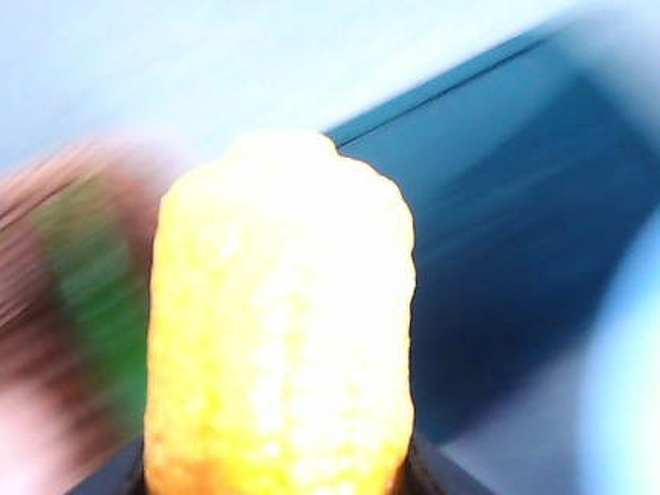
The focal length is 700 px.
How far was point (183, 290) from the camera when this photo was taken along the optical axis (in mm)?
96

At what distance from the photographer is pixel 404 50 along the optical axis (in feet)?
1.41

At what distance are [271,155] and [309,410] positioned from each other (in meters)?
0.04

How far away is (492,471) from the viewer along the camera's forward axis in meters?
0.32

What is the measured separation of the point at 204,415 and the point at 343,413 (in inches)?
0.73

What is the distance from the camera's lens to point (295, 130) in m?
0.39

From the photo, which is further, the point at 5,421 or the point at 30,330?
the point at 30,330

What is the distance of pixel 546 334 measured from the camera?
13.88 inches

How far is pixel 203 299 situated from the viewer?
9.4 cm

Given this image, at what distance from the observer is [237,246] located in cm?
9.4

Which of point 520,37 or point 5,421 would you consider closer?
point 5,421

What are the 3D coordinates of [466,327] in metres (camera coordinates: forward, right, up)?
(0.347, 0.066, -0.039)

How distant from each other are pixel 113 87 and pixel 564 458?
11.58 inches

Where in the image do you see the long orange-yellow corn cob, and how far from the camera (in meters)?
(280, 407), 0.090 meters

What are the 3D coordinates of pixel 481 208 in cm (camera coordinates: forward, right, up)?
(38.3, 8.0, 2.1)

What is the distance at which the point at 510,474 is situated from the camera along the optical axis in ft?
1.04

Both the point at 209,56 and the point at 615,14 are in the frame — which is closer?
the point at 209,56

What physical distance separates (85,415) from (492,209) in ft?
0.76
